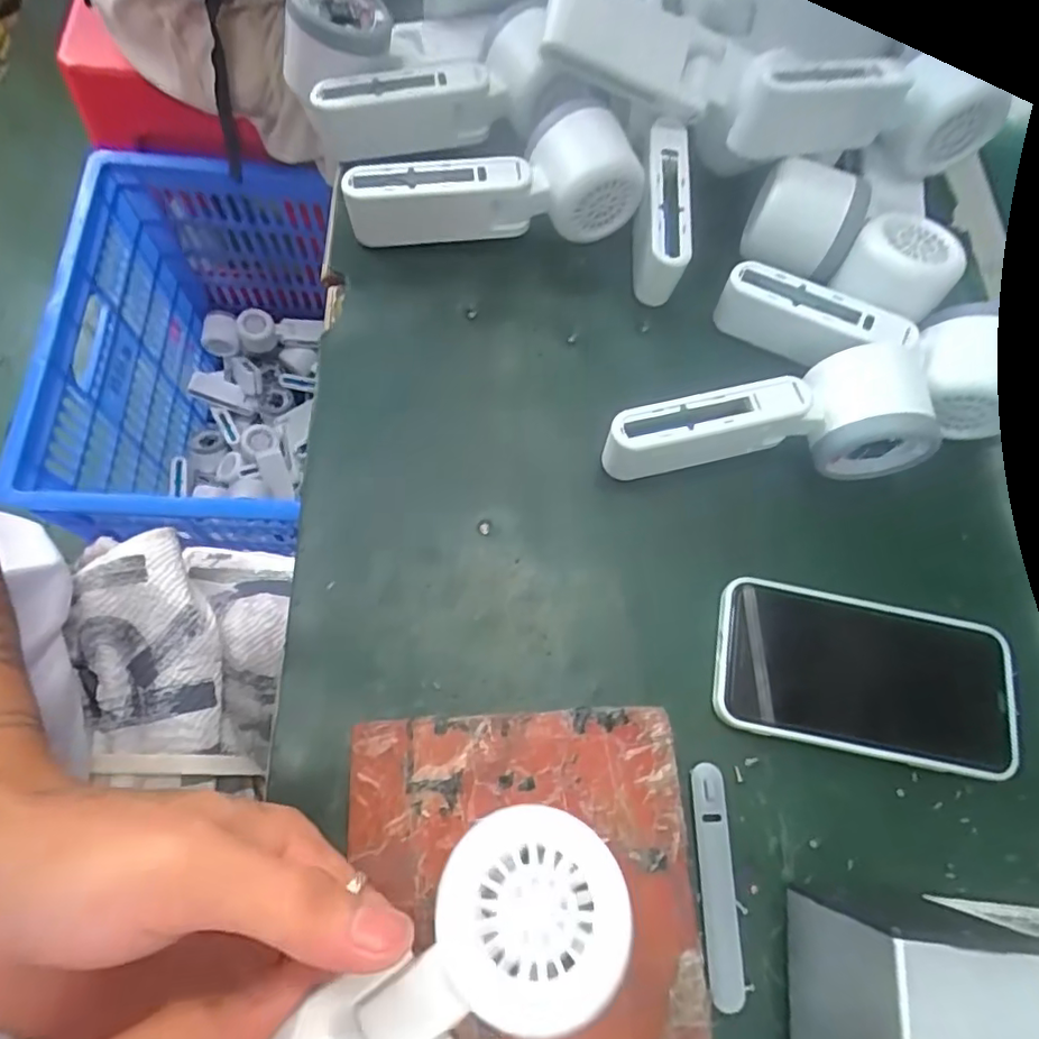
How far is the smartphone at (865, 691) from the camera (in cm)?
30.3
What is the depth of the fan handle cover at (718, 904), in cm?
27.5
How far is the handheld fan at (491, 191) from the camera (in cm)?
35.4
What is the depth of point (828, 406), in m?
0.297
